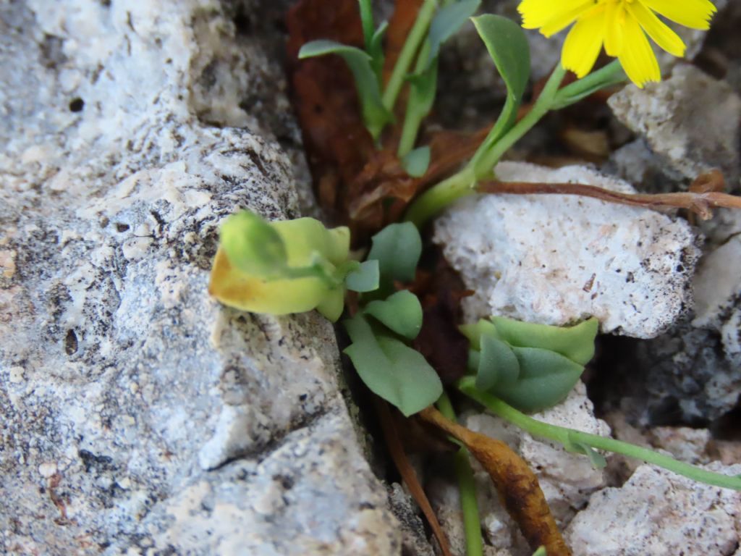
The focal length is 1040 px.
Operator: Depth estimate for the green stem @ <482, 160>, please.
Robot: 12.0 cm
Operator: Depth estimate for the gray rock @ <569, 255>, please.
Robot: 11.7 cm
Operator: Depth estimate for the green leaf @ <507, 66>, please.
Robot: 11.2 cm
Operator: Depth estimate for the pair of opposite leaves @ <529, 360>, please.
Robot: 11.1 cm
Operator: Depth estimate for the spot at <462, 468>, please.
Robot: 11.3 cm
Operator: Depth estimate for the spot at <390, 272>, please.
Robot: 11.7 cm
